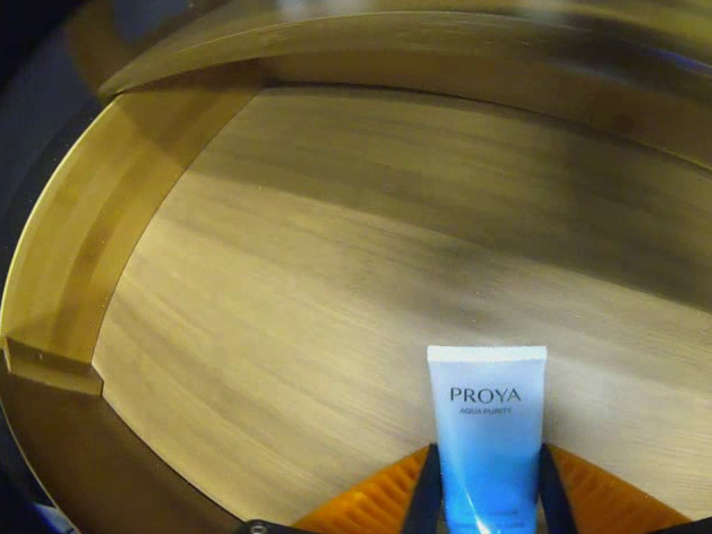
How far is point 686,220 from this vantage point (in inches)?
5.72

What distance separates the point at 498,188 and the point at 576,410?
14.0 centimetres

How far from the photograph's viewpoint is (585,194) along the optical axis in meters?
0.173

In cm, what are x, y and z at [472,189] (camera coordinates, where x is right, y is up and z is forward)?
(6.3, 5.1, 19.7)

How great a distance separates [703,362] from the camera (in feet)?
0.363

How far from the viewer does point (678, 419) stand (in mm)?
104

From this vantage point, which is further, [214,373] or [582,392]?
[214,373]

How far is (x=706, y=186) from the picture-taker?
14.9 cm

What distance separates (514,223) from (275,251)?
13.5cm

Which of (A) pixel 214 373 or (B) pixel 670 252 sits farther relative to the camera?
(A) pixel 214 373

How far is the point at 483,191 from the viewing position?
19.4cm

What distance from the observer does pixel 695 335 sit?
0.118 meters

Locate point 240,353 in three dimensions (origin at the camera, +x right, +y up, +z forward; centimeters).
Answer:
(-6.6, -5.0, 19.2)

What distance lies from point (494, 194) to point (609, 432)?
153 millimetres

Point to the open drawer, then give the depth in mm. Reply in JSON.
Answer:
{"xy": [432, 215], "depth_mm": 196}

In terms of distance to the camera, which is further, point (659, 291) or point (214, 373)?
point (214, 373)

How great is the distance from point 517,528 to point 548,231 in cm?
16.2

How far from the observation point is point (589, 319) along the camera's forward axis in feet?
0.469
